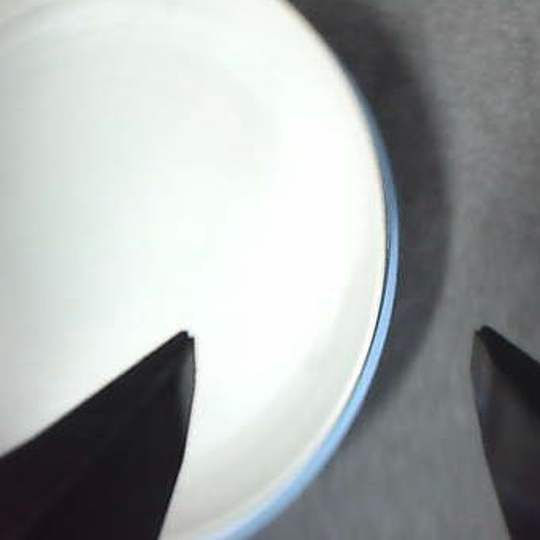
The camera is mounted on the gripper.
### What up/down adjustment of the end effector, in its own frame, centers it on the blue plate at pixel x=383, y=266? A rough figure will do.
0.02 metres down

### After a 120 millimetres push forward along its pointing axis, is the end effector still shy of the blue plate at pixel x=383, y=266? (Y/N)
N

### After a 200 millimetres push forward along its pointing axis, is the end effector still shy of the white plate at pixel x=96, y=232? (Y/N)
N

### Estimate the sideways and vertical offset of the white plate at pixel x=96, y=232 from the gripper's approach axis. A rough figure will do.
0.08 metres to the left / 0.04 metres down

